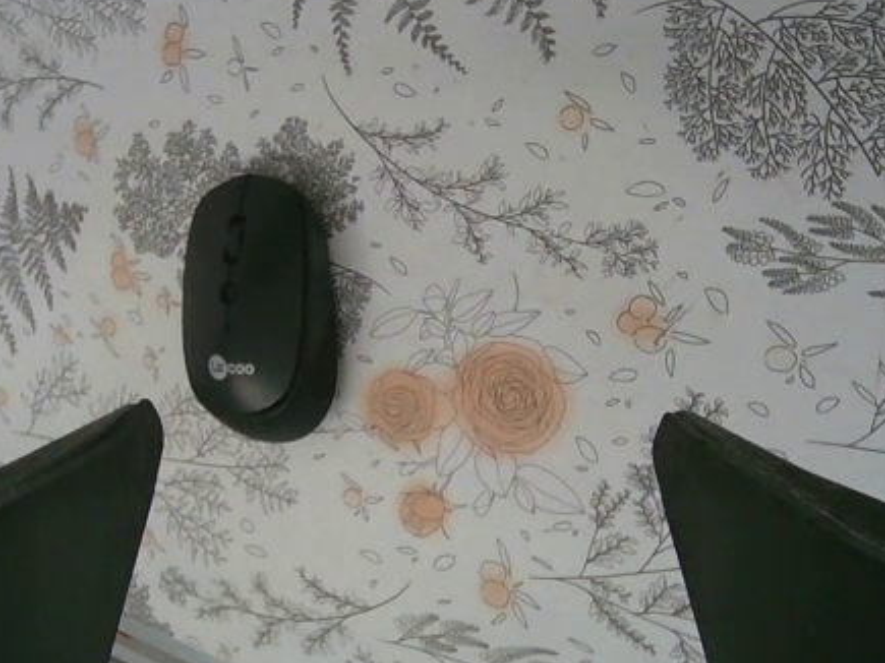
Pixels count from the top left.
Align with the black mouse at (261, 308): left or right? -> left
